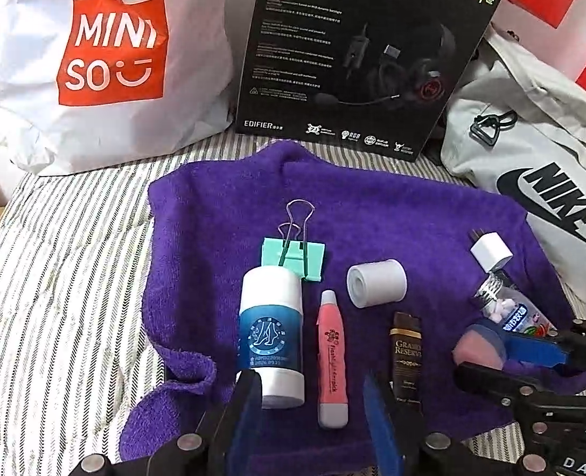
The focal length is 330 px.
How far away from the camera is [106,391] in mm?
158

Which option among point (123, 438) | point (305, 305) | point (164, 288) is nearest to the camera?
point (123, 438)

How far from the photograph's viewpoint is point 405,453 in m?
0.064

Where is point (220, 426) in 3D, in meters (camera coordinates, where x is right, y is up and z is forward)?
(-0.021, -0.050, 0.078)

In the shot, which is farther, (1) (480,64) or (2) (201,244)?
(1) (480,64)

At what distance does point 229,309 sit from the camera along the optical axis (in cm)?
20.1

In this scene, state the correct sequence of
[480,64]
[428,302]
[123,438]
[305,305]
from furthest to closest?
1. [480,64]
2. [428,302]
3. [305,305]
4. [123,438]

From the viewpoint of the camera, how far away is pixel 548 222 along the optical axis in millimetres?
282

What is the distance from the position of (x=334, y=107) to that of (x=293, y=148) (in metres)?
0.088

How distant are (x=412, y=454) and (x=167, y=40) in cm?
24.6

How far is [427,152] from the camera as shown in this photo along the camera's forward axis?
15.43 inches

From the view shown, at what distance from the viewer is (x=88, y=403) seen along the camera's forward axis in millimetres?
150

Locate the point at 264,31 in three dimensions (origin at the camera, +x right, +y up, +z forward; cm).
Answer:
(-2.7, 18.3, 24.9)

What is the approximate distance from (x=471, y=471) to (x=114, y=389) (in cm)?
18.5

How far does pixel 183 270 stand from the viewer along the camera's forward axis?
18.6cm

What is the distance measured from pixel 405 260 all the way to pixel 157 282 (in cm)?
18.5

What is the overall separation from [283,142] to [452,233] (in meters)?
0.175

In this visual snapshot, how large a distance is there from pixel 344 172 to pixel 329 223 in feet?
0.145

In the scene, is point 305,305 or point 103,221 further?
point 103,221

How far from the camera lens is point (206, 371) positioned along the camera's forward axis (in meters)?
0.143

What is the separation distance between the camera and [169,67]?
20.3cm

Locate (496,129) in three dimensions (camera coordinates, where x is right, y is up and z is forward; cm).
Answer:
(21.5, 12.8, 29.8)

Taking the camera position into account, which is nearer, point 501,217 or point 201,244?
point 201,244
